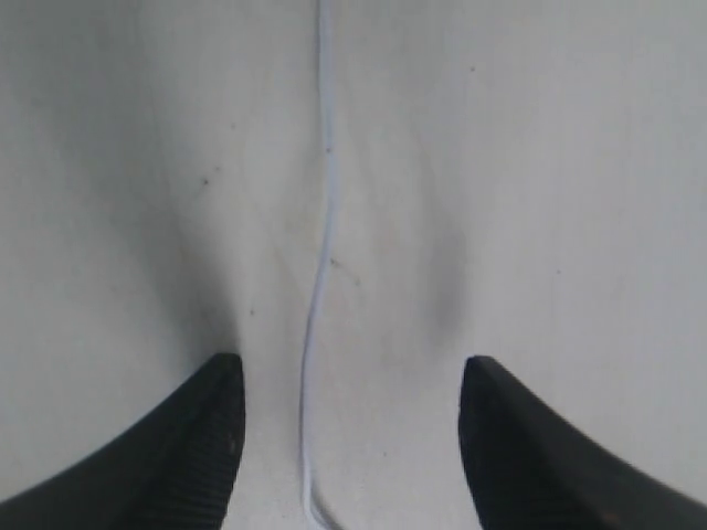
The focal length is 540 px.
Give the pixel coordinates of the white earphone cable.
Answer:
(320, 276)

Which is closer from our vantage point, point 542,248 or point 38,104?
point 38,104

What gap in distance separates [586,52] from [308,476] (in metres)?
0.119

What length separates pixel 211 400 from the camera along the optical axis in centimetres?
9.4

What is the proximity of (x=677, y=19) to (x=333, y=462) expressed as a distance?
0.434 feet

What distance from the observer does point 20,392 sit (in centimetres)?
11.6

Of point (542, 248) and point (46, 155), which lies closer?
point (46, 155)

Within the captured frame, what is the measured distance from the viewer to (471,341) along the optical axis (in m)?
0.135

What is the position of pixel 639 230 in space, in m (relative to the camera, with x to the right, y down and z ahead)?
(0.072, -0.003, 0.137)

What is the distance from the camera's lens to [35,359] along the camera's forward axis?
0.376ft

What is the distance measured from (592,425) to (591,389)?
0.036ft

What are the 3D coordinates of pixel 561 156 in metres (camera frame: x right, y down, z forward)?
(0.049, -0.020, 0.128)

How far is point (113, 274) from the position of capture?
0.374 ft

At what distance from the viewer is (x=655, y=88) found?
129 mm

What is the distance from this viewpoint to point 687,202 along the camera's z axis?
0.138 metres

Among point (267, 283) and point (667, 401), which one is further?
point (667, 401)

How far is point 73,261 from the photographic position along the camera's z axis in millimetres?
112

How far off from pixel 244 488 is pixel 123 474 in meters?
0.065
